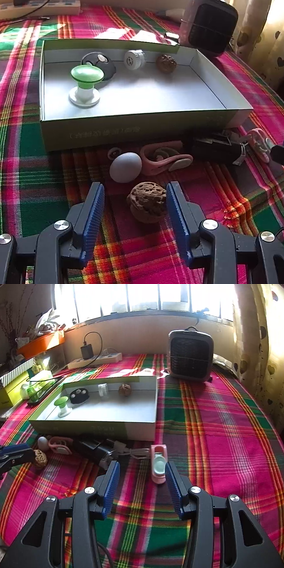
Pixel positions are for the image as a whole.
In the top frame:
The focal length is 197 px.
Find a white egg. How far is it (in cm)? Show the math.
Location: (125, 166)
Endpoints: (110, 167), (142, 167)
Apparent size = 142 - 110 = 32 px
Real size: about 2.4 cm
Depth = focal length * real size / apparent size = 197 * 2.4 / 32 = 14.8 cm
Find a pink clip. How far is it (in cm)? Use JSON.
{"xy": [165, 162], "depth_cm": 15.4}
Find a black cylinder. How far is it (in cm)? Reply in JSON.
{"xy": [218, 149], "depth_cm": 17.8}
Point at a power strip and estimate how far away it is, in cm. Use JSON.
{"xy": [33, 10], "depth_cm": 34.2}
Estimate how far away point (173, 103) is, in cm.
23.6
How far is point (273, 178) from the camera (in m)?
0.200
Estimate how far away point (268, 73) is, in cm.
79.5
